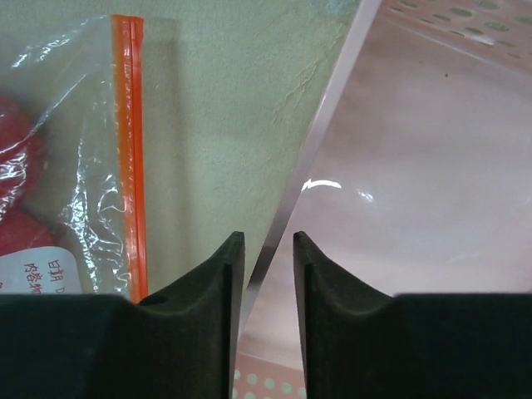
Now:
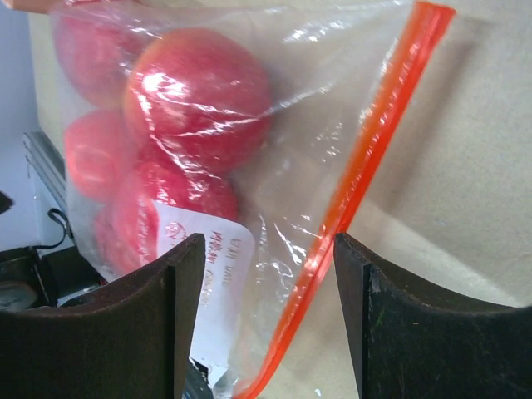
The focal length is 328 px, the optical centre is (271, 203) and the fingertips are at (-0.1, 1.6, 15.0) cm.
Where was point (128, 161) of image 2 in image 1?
out of view
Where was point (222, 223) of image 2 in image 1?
[30, 253]
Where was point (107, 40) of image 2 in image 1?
out of view
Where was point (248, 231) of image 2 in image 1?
[61, 248]
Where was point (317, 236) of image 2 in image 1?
[123, 223]
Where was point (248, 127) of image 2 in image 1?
[18, 152]
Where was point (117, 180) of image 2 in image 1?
out of view
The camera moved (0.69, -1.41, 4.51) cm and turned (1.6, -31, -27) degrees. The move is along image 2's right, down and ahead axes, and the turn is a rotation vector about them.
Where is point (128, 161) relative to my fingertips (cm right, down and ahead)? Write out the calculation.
Same point in image 1: out of view, so can't triangulate
Depth by eye ≈ 19.4 cm
Right of the camera = (x - centre x) · depth / focal length = (128 - 271) · 19.4 / 328 = -8.5 cm
Down from the camera = (y - centre y) · depth / focal length = (161 - 203) · 19.4 / 328 = -2.5 cm
Offset = (right, down, depth) - fingertips = (-8.5, -2.5, 19.4) - (-0.1, 1.6, 15.0) = (-8.4, -4.1, 4.4) cm
Between the fingers? no
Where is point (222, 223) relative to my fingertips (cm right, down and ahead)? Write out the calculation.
Same point in image 1: (30, 253)
Lens distortion: small
Without the rotation = (30, 253) rotated by (-1.6, 31, 27) degrees = (236, 196)
Shift in y = 196 - 223 = -27 px
Pixels from centre = 196 - 203 = -7 px
Depth = (focal length · move down - pixels from centre · move ahead) / shift = (328 · (-1.41) - (-7) · 4.51) / (-27) = (-462.48 - (-31.57)) / (-27) = -430.91 / (-27) = 16.0 cm
Right of the camera = (x - centre x) · depth / focal length = (222 - 271) · 16.0 / 328 = -2.4 cm
Down from the camera = (y - centre y) · depth / focal length = (223 - 203) · 16.0 / 328 = 1.0 cm
Offset = (right, down, depth) - fingertips = (-2.4, 1.0, 16.0) - (-0.1, 1.6, 15.0) = (-2.3, -0.6, 1.0) cm
Between the fingers? maybe
